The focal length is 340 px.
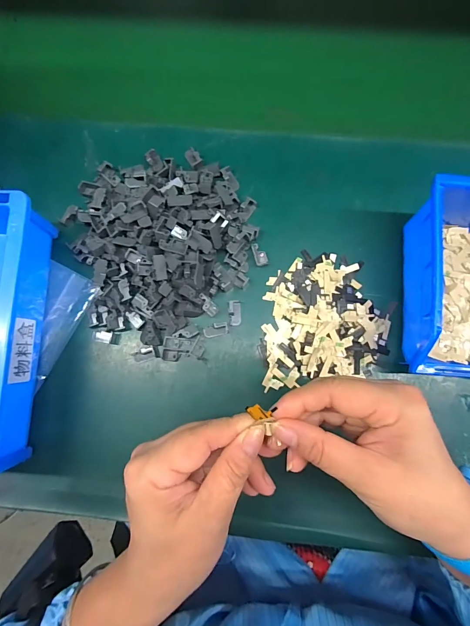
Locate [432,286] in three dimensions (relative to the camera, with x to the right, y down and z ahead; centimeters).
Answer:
(13.4, -1.8, 22.9)

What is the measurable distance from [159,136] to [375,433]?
31.7 centimetres

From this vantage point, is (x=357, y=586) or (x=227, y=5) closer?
(x=357, y=586)

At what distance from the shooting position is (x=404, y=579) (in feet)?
1.04

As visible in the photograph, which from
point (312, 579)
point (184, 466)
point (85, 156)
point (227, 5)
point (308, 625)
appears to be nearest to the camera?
point (184, 466)

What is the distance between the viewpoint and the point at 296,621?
22.1cm

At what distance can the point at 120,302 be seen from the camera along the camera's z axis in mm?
292

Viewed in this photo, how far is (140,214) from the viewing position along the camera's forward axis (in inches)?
11.10

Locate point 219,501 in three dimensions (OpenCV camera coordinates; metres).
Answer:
(-0.008, 0.097, 0.174)

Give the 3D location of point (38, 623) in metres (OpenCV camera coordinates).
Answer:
(-0.127, 0.201, 0.219)

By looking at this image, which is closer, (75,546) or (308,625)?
(308,625)

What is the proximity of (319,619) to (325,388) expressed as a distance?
0.557ft

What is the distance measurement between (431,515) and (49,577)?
262mm

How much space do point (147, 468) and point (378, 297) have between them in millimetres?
230

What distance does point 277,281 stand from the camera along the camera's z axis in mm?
302

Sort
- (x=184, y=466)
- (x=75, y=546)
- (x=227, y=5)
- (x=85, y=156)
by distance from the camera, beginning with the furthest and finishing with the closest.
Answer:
(x=227, y=5) > (x=85, y=156) > (x=75, y=546) > (x=184, y=466)

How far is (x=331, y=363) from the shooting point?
28.6cm

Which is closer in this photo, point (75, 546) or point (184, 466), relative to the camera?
point (184, 466)

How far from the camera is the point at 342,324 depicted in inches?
11.22

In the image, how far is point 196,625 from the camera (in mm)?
218

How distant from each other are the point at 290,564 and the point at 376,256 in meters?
0.29

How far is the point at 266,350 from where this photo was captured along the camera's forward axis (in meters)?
0.29

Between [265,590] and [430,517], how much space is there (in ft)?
0.63
